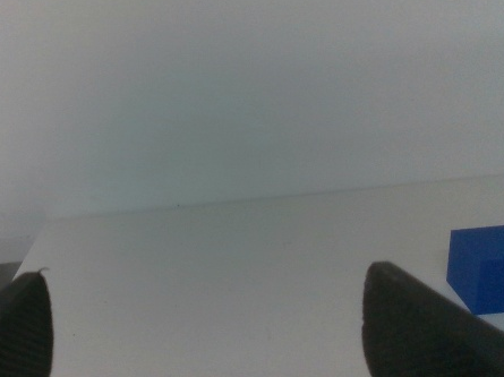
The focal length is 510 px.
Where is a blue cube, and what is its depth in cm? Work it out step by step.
Location: (496, 264)
Endpoints: (493, 226), (500, 312)
Apparent span = sqrt((500 - 493)^2 + (312 - 226)^2) = 86 px
True span ≈ 7.0 cm
Depth = focal length * true span / apparent span = 510 * 7.0 / 86 = 41.5 cm
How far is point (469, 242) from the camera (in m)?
0.41
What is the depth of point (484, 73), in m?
0.60
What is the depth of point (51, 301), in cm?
48.7
